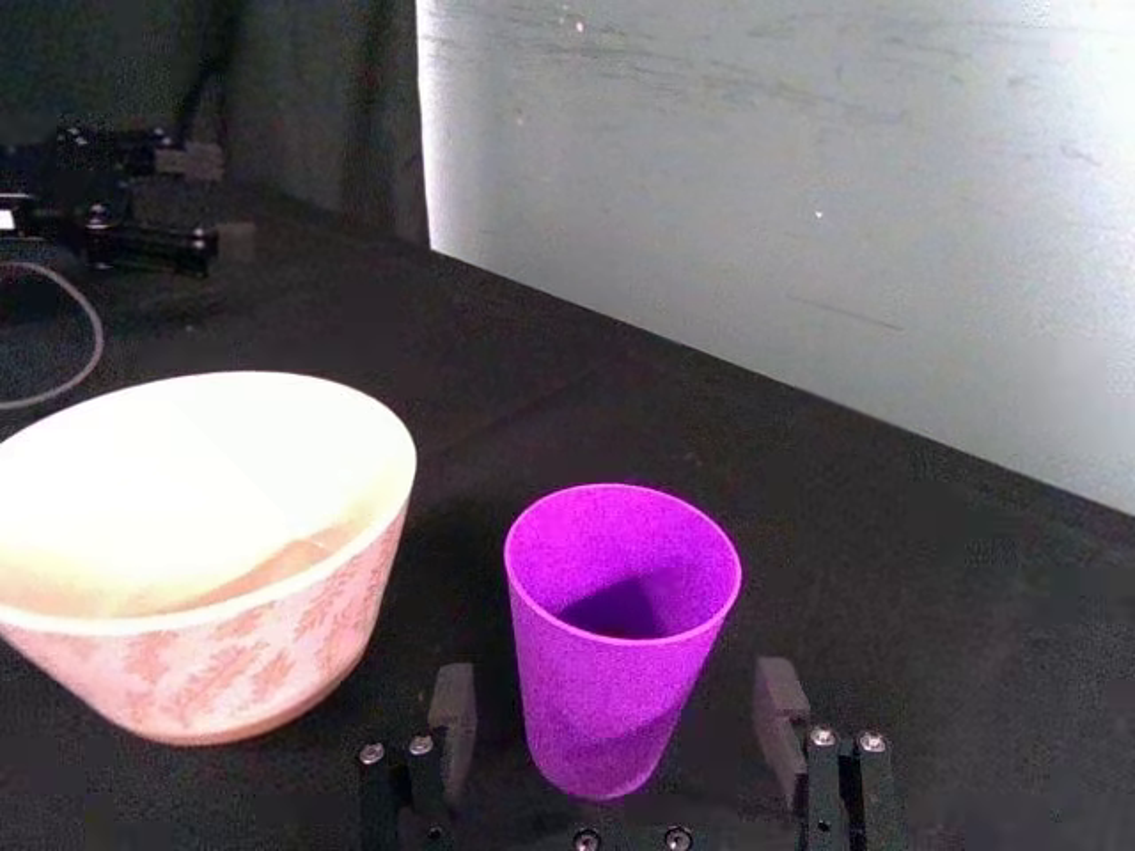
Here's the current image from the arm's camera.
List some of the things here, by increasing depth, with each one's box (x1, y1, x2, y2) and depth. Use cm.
purple plastic cup: [504, 484, 741, 800]; 23.2 cm
pink patterned bowl: [0, 372, 417, 745]; 27.2 cm

